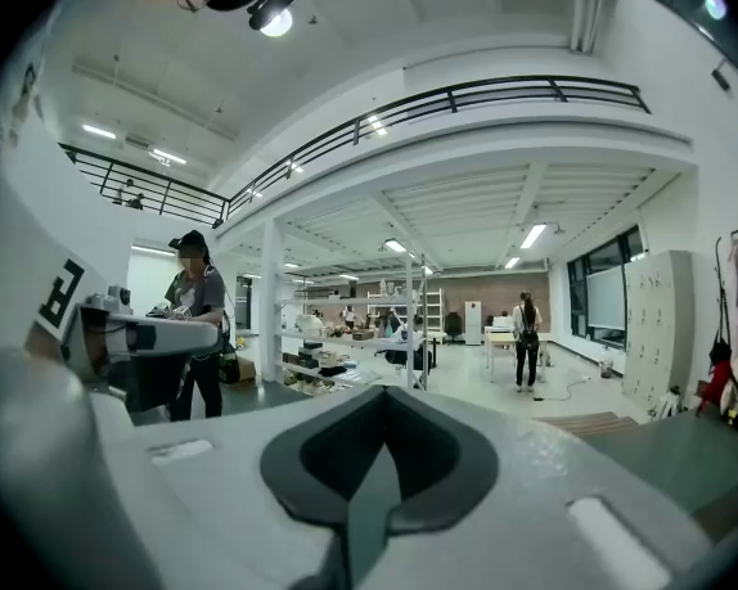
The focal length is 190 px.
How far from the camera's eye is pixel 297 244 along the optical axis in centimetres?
451.7

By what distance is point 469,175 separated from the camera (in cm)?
189.6

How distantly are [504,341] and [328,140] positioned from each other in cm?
435.1

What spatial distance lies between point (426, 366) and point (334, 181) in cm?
236.2

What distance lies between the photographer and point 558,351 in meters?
3.815

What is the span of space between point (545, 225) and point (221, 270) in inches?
280.66

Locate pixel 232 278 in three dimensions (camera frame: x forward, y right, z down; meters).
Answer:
(5.000, -3.907, -0.452)

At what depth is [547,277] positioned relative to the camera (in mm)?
4466

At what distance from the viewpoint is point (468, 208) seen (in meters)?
2.654

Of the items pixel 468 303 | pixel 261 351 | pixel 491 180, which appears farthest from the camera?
pixel 468 303

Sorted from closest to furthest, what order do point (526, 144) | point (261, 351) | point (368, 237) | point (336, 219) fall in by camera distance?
1. point (526, 144)
2. point (261, 351)
3. point (336, 219)
4. point (368, 237)

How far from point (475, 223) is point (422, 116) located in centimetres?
203.6

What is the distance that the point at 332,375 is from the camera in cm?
207.6

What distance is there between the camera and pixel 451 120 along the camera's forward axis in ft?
4.217

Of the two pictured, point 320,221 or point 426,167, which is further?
point 320,221

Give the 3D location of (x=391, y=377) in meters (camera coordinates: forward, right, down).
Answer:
(1.992, 0.231, 0.885)

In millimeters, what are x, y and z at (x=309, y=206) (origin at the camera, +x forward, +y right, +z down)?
(2324, -778, -1125)

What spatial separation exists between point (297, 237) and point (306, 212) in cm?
108.3

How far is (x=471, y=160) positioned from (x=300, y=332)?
8.835 ft

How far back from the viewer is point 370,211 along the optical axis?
295.9 cm

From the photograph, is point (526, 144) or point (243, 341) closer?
point (526, 144)

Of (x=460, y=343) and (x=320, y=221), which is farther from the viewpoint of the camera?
(x=460, y=343)

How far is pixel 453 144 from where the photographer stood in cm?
137.3
